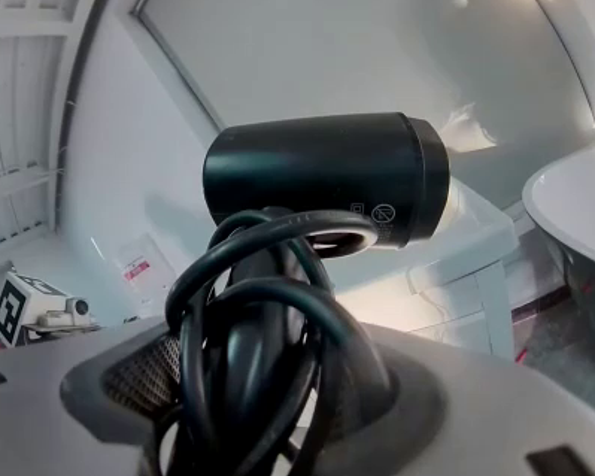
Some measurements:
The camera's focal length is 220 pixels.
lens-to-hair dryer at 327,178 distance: 106 mm
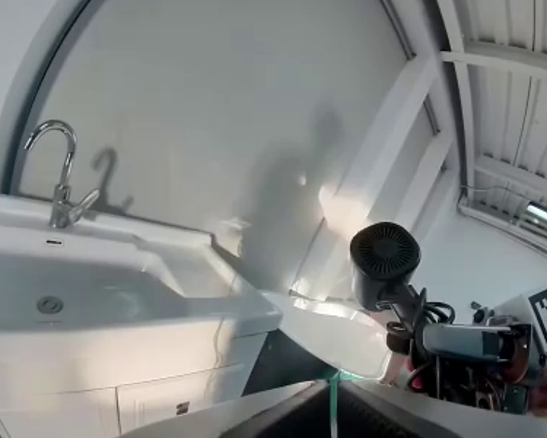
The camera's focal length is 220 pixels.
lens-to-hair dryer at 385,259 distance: 197 mm
